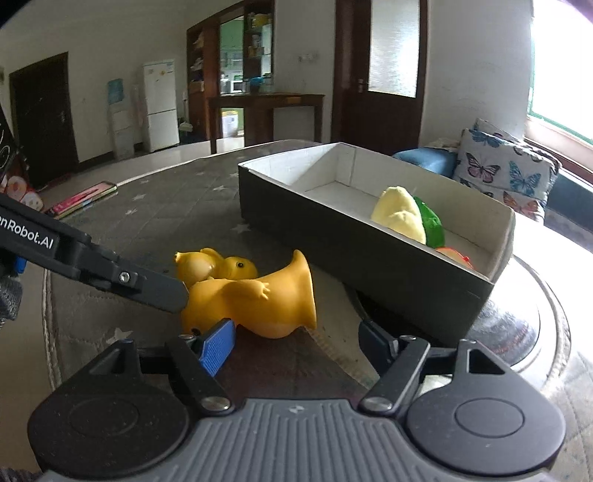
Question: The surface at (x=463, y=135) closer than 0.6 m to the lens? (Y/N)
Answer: N

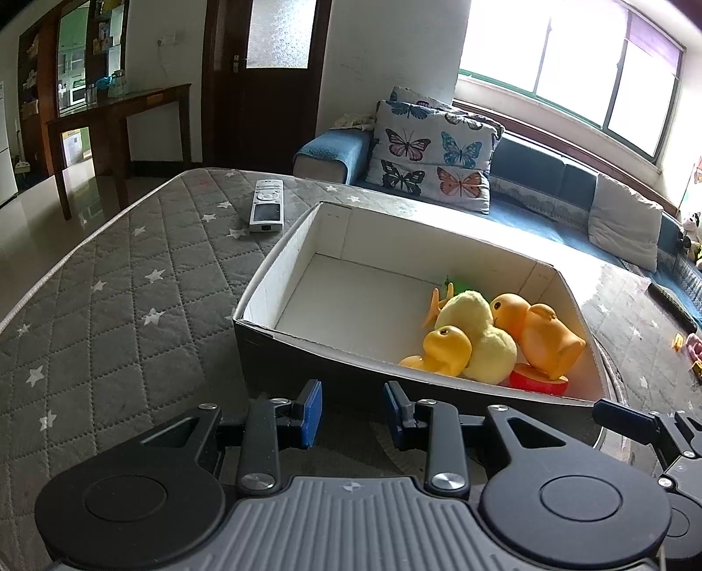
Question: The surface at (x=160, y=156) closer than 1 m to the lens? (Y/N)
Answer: N

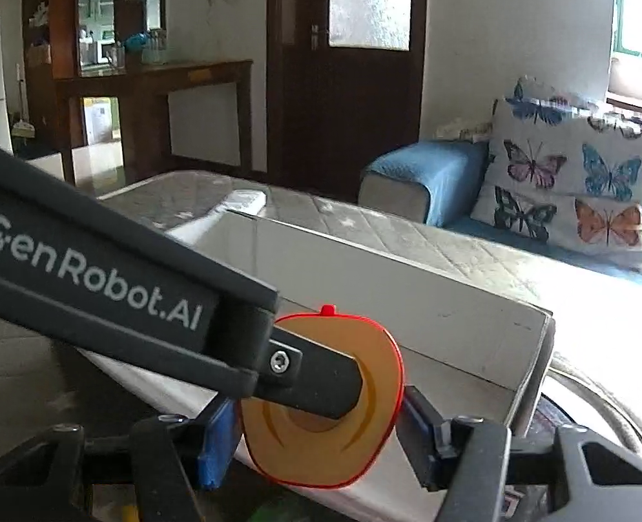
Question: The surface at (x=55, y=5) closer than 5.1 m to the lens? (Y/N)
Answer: Y

